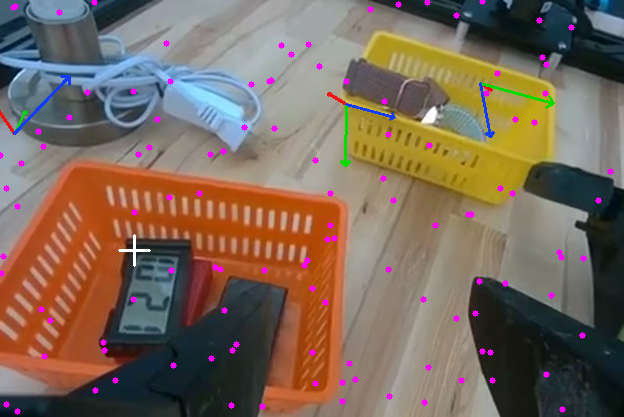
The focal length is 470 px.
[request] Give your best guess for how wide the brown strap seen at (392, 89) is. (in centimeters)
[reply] 2.4 cm
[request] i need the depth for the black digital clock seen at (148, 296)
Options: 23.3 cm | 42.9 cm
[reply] 23.3 cm
